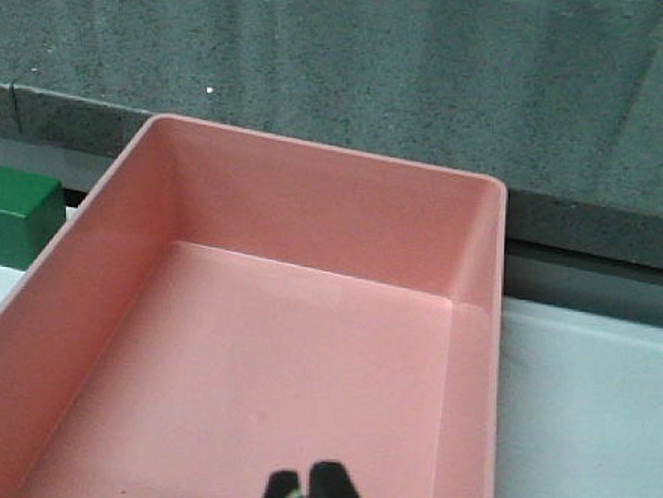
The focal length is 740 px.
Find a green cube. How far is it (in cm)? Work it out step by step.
Location: (14, 210)
Edges: (1, 265), (21, 171)
Size in pixels = √((21 - 1)² + (265 - 171)²) = 96 px
Actual size ≈ 6.8 cm
Distance from the camera = focal length · actual size / size in pixels = 740 · 6.8 / 96 = 52.4 cm
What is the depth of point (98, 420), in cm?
42.9
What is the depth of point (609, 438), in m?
0.47
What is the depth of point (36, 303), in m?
0.38
